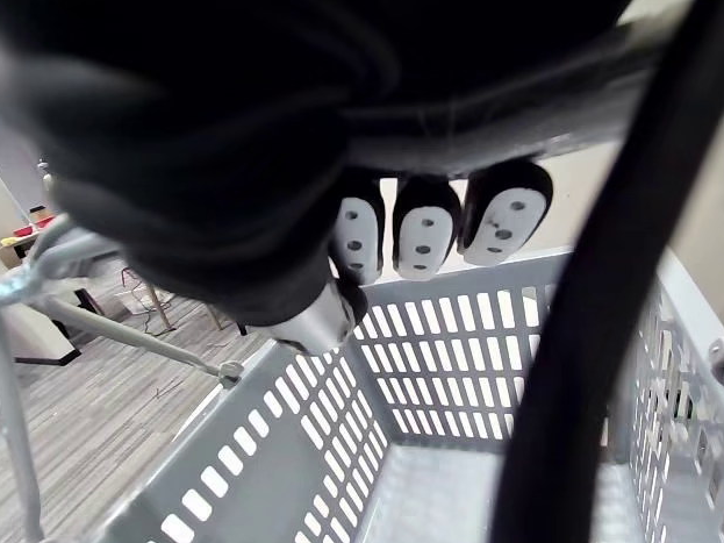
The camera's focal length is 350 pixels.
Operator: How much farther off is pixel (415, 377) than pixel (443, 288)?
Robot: Looks like 2.1 inches.
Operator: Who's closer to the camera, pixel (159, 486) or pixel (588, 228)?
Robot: Pixel (588, 228) is in front.
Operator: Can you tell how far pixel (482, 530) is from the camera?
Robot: Roughly 11.0 inches from the viewpoint.
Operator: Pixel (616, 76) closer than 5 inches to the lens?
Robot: yep
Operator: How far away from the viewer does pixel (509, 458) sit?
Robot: 2.7 inches from the camera.
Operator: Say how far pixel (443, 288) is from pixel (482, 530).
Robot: Around 8.0 inches.
